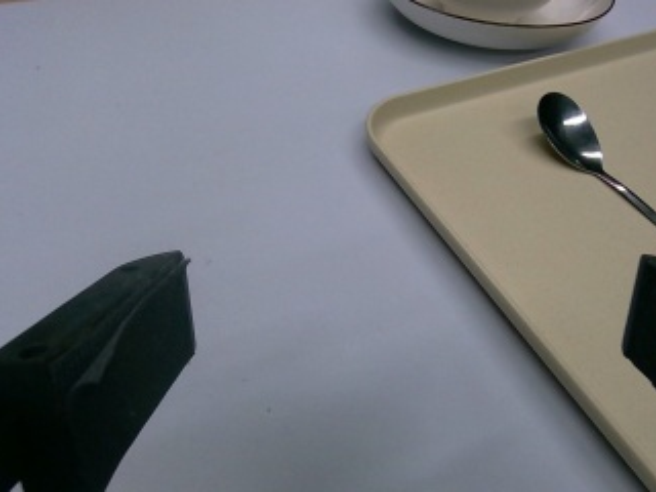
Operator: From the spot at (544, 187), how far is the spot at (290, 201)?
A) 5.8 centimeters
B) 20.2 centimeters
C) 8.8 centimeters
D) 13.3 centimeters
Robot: D
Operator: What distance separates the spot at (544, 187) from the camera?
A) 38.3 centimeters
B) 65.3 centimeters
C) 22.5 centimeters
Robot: C
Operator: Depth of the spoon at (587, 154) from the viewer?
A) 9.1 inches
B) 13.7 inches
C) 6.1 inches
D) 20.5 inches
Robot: A
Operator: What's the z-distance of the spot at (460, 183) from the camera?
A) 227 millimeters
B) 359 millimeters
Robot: A
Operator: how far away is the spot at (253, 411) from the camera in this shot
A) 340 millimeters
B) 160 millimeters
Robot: B
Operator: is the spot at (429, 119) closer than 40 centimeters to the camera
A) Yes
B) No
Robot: A
